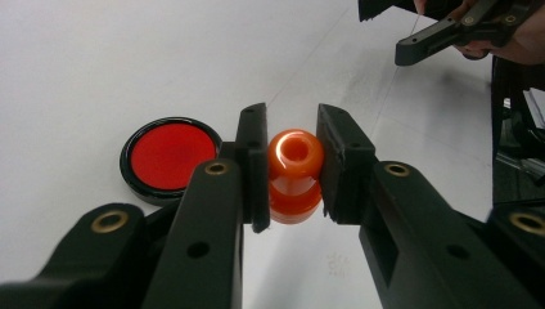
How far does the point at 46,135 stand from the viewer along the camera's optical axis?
194 mm

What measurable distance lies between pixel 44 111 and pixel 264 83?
0.582ft

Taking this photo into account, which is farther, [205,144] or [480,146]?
[480,146]

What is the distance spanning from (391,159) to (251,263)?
14.3cm

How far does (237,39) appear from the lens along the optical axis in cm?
30.6

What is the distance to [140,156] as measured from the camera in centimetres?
18.2

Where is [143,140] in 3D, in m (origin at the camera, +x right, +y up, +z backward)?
(-0.088, 0.009, -0.190)

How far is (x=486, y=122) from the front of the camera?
0.926 ft

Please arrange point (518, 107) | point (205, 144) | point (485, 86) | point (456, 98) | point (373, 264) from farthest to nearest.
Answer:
point (518, 107) → point (485, 86) → point (456, 98) → point (205, 144) → point (373, 264)

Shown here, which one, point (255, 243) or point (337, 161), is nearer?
point (337, 161)

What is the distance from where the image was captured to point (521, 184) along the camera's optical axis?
1.23 m

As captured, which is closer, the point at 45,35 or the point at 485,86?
the point at 45,35

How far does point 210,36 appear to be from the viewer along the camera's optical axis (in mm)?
301

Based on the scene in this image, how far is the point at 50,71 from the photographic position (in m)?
0.23

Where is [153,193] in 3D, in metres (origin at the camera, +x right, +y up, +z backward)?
(-0.071, -0.024, -0.167)

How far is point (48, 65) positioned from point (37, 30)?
0.192ft

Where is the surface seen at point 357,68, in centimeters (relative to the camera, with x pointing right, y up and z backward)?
(9.5, 9.4, -30.5)

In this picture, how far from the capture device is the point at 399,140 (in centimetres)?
24.6

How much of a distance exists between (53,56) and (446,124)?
0.37m

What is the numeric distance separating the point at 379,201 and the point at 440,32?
17.6 cm

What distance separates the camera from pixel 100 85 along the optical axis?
232 mm

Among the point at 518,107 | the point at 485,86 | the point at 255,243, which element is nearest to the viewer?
the point at 255,243

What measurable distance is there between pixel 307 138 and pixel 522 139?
0.88 meters
